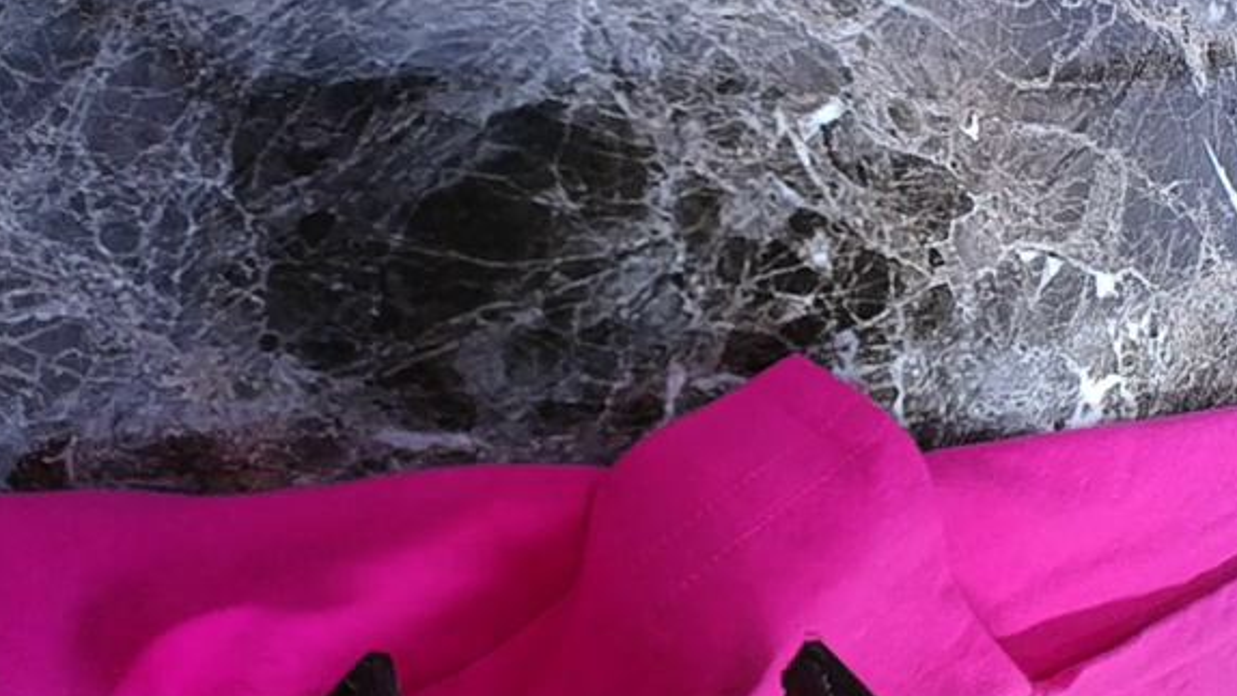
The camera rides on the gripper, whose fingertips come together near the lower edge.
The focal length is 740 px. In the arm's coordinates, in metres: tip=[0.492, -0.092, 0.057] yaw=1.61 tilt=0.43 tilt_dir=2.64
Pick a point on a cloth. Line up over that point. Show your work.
Cloth: at (770, 529)
Going straight down, the gripper lands at: (564, 617)
Error right in the picture ≈ 0.031 m
Error up in the picture ≈ 0.016 m
Picture right, in the arm's axes = (cos(yaw), sin(yaw)) = (cos(1.61), sin(1.61)) = (-0.039, 0.999)
Picture up, in the arm's axes = (-sin(yaw), cos(yaw)) = (-0.999, -0.039)
Move = error right · picture right + error up · picture up = 0.031 · (-0.039, 0.999) + 0.016 · (-0.999, -0.039) = (-0.017, 0.030) m
Target = tip + move = (0.492, -0.092) + (-0.017, 0.030) = (0.475, -0.062) m
Distance to move = √((-0.017)² + 0.030²) = 0.034 m
Lined up to begin with (within 0.02 m)? 0.034 ≥ 0.02, so no
